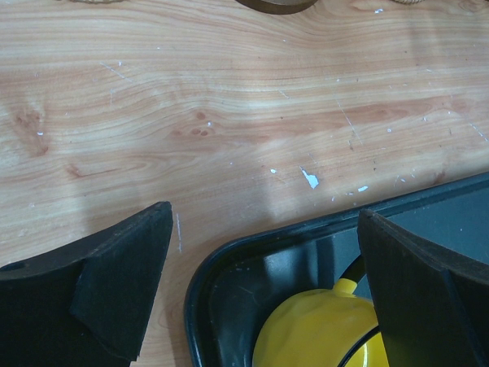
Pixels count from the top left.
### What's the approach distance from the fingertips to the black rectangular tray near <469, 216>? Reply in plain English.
In the gripper's forward direction, the gap from the tips to the black rectangular tray near <469, 216> measures 6.3 centimetres.

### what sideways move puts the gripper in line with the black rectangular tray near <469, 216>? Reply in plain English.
Laterally, the black rectangular tray near <469, 216> lies away from the gripper tips by 16.8 centimetres to the right.

